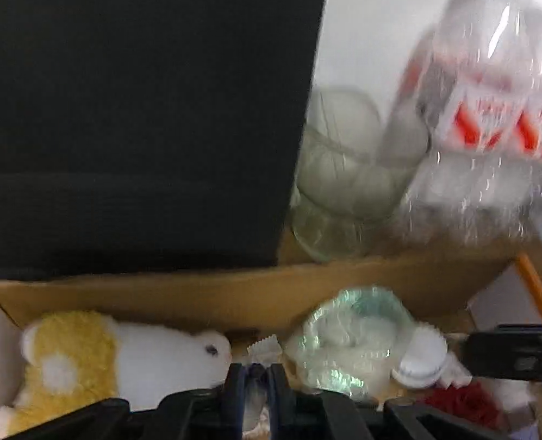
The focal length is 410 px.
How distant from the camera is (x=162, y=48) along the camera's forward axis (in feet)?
0.41

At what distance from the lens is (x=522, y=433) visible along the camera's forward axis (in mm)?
184

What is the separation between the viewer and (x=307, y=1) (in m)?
0.12

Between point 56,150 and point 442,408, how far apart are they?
0.24 meters

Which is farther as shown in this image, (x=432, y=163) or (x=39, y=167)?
(x=432, y=163)

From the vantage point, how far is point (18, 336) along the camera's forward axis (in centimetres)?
19.6

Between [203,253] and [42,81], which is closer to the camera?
[42,81]

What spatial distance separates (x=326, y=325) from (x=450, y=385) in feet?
0.30

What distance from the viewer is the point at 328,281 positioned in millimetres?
220

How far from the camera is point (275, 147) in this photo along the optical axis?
0.524ft

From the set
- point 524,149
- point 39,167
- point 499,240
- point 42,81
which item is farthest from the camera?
point 499,240

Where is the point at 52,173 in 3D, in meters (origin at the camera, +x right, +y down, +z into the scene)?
(-0.093, -0.022, 0.155)

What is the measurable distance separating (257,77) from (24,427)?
18.4 centimetres

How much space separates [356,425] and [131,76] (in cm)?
12.8

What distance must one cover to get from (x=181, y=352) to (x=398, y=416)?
0.446 ft

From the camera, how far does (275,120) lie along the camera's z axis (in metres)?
0.15

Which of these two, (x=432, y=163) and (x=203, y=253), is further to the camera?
(x=432, y=163)

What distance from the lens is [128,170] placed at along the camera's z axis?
161 millimetres

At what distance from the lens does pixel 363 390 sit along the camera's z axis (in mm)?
198

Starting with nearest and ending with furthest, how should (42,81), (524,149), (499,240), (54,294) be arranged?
(42,81)
(54,294)
(524,149)
(499,240)

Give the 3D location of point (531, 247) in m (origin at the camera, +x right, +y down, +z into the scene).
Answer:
(0.265, 0.020, 0.351)

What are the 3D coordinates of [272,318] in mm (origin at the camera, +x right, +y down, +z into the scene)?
(1, 58, 238)

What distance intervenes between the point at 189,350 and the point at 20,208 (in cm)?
11.0
